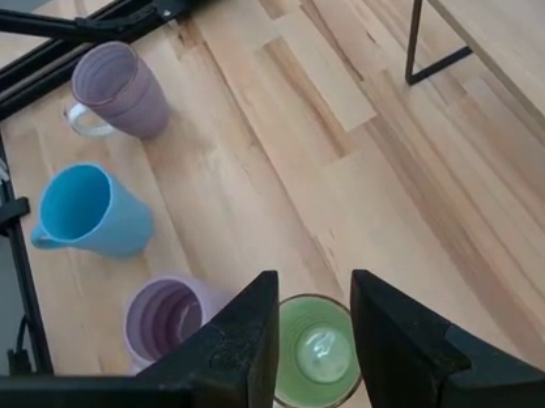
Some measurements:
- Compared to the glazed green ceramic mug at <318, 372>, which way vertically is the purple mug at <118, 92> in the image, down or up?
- up
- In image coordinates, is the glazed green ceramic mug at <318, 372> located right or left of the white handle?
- right
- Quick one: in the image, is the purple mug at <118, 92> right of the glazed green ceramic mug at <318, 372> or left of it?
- left
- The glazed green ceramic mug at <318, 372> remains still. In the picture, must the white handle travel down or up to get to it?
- down
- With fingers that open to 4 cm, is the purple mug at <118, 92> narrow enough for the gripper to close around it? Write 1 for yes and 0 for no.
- 0
